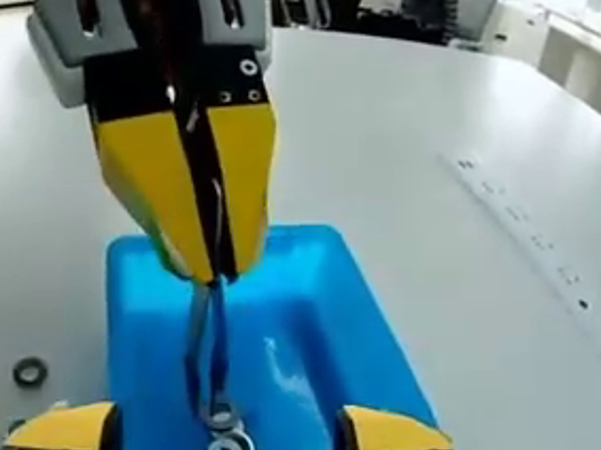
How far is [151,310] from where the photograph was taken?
23.0 cm

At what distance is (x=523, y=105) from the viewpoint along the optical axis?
68.5 cm

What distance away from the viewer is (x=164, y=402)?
19.8 centimetres

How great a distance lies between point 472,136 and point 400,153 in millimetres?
139

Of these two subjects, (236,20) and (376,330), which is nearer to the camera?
(236,20)

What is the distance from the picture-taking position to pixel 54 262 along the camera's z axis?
25.3cm

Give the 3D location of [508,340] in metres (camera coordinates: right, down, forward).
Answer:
(0.141, 0.077, 0.272)

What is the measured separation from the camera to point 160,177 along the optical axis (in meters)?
0.109

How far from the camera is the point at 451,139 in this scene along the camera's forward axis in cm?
50.2

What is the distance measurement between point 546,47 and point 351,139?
9.561 ft

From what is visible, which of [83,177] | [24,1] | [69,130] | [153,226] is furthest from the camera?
[24,1]

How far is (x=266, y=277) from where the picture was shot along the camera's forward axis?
0.813ft

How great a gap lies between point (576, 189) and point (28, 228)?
563 mm

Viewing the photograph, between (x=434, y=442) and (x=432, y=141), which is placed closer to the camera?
(x=434, y=442)

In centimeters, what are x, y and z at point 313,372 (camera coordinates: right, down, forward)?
(0.8, 7.8, 22.9)

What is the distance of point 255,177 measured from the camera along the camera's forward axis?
121 mm

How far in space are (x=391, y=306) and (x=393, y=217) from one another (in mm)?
98
